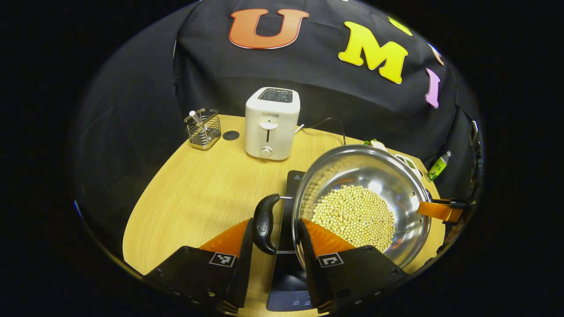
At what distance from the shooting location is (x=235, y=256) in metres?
0.07

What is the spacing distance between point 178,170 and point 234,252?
0.32m

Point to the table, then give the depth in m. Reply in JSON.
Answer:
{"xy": [198, 202], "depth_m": 0.243}

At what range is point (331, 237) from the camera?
9.8 centimetres

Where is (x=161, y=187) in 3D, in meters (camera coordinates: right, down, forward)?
(-0.287, 0.073, 0.244)

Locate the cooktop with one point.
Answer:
[288, 247]

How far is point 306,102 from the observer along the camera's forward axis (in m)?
0.53

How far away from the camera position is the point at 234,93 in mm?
505

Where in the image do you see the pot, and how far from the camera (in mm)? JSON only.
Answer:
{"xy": [361, 204], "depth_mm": 197}

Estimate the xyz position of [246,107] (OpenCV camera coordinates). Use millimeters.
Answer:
(-72, -128, 274)

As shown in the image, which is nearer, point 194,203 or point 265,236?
point 265,236

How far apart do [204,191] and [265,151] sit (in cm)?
17.5

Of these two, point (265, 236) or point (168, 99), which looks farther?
point (168, 99)

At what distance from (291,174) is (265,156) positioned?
98 millimetres

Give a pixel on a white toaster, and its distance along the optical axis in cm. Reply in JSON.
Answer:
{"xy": [272, 123], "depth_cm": 28.3}

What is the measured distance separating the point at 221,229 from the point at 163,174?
0.23m

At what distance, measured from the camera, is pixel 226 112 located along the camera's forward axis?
0.57 metres

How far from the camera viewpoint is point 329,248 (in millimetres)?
82

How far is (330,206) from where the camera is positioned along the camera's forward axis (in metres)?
0.19

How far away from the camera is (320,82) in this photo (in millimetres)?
471

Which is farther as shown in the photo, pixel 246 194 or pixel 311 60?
pixel 311 60

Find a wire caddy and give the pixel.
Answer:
(204,128)
